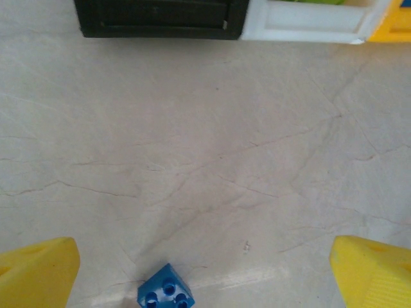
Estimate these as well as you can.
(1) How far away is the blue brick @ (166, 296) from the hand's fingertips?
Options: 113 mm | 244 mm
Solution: 113 mm
